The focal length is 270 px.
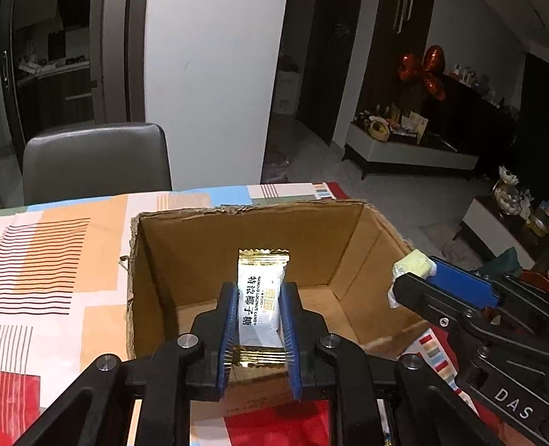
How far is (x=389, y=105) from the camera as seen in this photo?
7.344 feet

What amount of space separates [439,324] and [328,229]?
183mm

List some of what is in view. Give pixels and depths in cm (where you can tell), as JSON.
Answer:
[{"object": "white-and-gold candy packet", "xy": [262, 269], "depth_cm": 12.8}, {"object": "pale green wrapped candy", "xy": [414, 265], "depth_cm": 14.5}, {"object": "colourful tablecloth", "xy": [20, 274]}, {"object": "open brown cardboard box", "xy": [249, 209], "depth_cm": 23.9}]

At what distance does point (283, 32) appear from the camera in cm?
292.4

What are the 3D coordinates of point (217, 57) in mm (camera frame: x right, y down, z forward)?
(-239, -718, 993)

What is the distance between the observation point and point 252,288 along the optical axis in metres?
0.123

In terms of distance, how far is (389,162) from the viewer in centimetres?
237.9

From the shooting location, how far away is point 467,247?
1.754 metres

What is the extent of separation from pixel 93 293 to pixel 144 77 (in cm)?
101.8

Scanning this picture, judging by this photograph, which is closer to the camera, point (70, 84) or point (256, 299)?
point (256, 299)

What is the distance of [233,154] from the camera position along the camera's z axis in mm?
1348

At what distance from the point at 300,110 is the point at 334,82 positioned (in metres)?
0.812

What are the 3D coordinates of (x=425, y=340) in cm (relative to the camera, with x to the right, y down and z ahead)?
(21.8, 16.8, 31.7)

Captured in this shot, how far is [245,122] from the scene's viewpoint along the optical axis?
125.0cm

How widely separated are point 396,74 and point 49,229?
2.668 metres

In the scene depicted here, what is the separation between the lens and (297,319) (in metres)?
0.090

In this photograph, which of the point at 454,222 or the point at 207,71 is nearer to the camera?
the point at 207,71

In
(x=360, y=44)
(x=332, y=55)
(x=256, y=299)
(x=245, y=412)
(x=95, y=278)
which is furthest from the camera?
(x=332, y=55)
